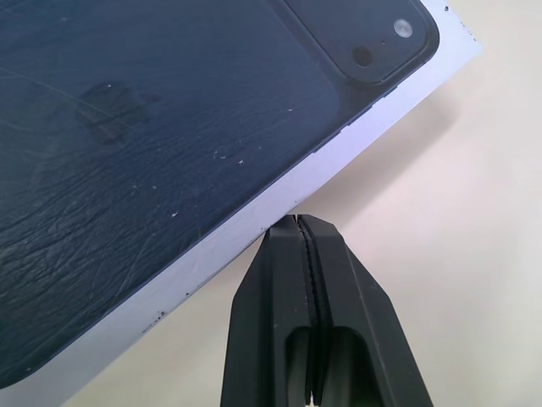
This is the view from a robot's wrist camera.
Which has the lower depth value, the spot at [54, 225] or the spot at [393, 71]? spot at [54, 225]
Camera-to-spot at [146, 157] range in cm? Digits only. 8.7
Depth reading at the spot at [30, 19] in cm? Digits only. 8.8
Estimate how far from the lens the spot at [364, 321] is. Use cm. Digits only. 6.0
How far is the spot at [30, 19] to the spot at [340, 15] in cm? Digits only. 9.0
